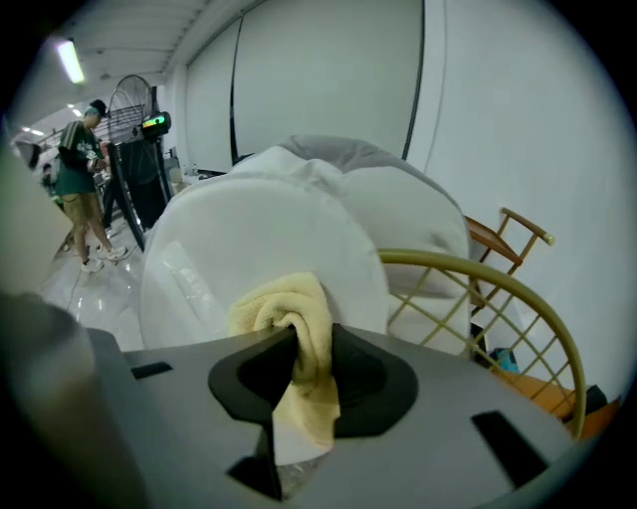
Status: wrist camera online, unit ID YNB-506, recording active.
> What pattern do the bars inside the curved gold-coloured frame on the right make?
The bars cross each other in a diamond-shaped lattice.
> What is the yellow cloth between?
The yellow cloth is between the two black jaws of the gripper.
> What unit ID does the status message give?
The status message gives the unit ID as YNB-506.
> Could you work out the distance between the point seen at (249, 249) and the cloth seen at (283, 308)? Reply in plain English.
~65 mm
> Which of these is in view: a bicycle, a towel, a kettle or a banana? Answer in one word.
Towel
